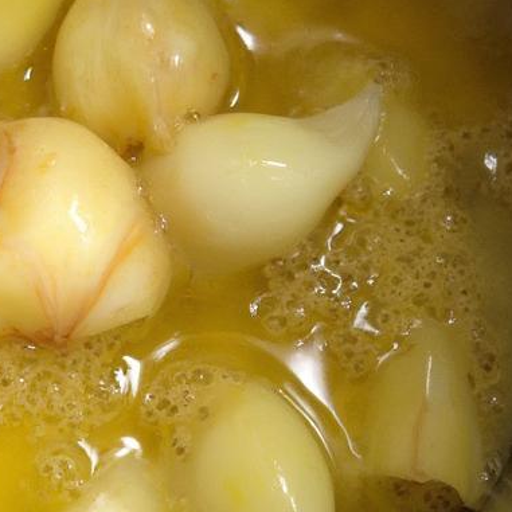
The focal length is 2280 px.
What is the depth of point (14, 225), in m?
0.272
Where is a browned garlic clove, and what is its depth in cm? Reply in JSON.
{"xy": [50, 239], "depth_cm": 27.1}
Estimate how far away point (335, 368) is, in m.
0.289
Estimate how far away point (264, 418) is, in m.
0.277
